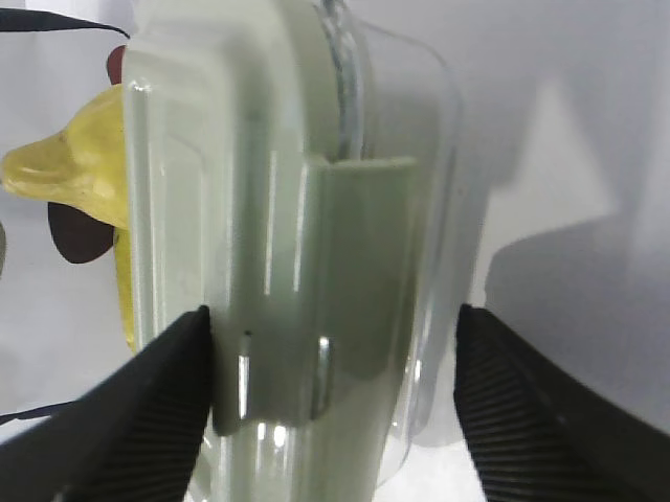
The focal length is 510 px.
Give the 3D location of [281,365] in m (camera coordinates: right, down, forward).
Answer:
(-0.011, 0.025, 0.097)

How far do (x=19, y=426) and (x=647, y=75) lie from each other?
0.357 m

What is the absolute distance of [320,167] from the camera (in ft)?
0.273

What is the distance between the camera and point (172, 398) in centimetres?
9.1

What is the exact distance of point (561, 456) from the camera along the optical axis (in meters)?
0.069

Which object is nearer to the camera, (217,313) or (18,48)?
(217,313)

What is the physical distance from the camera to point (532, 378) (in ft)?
0.282

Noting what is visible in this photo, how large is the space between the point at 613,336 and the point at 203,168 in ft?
0.300

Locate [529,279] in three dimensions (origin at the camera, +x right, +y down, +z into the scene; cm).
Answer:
(4.5, 1.1, 12.0)

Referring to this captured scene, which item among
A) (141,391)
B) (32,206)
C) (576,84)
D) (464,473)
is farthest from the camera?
(32,206)

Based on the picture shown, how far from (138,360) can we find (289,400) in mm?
29

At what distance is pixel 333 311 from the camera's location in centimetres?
9.3

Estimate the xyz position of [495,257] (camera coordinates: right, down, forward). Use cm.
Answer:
(3.9, 0.6, 12.7)

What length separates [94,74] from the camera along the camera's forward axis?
1.049ft

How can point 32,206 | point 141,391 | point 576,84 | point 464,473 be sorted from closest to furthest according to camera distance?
point 141,391 → point 576,84 → point 464,473 → point 32,206

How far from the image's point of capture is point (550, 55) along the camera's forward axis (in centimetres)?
10.8

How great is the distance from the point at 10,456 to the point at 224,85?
65 mm

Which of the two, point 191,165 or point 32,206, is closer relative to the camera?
point 191,165

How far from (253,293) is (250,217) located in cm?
1.5

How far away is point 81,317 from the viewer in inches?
12.48

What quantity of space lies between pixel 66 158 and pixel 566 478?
232mm

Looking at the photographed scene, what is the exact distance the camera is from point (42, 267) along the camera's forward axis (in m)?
0.305
